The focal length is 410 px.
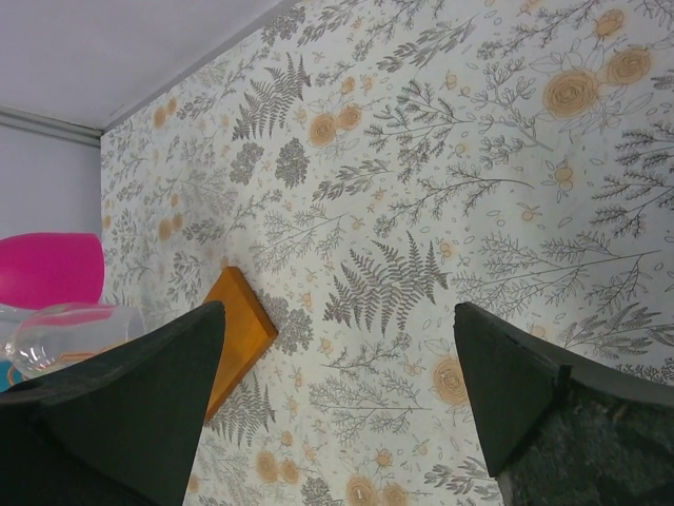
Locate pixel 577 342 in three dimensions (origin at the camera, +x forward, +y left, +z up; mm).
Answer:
(324, -188, -67)

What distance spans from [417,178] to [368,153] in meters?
0.070

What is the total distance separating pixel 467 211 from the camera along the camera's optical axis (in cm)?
38.3

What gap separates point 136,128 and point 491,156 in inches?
26.81

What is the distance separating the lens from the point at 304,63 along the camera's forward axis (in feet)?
1.694

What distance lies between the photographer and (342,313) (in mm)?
465

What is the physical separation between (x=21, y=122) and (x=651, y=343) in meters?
1.041

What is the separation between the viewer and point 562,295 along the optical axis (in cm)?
33.2

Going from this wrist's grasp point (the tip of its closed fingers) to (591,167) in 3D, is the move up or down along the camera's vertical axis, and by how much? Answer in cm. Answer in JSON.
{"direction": "up", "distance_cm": 9.0}

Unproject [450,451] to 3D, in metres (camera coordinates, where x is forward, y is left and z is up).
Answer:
(0.383, -0.102, -0.181)

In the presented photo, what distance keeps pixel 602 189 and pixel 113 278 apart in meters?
0.825

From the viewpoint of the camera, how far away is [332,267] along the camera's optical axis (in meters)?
0.476

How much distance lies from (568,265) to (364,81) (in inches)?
11.28

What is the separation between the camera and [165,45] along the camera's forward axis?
0.640 metres

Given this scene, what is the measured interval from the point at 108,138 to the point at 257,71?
46.1 centimetres

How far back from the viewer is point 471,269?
14.87 inches

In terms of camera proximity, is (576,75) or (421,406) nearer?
(576,75)

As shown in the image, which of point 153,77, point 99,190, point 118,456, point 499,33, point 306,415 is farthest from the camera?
point 99,190

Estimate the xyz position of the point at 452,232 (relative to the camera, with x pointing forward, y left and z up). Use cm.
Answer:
(39.1, -10.6, 2.4)

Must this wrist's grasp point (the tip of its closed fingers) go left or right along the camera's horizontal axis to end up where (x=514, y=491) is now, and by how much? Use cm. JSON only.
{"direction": "right", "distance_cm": 4.3}

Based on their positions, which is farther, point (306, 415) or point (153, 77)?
point (153, 77)

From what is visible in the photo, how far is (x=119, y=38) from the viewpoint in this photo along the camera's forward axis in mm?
612

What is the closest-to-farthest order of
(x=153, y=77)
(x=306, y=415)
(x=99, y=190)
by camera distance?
(x=306, y=415)
(x=153, y=77)
(x=99, y=190)

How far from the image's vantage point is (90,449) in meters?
0.069

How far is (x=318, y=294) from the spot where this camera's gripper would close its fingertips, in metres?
0.339

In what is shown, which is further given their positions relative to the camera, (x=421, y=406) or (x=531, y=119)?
(x=421, y=406)

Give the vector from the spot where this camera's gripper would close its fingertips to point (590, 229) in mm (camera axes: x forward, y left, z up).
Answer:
(172, -197, 41)
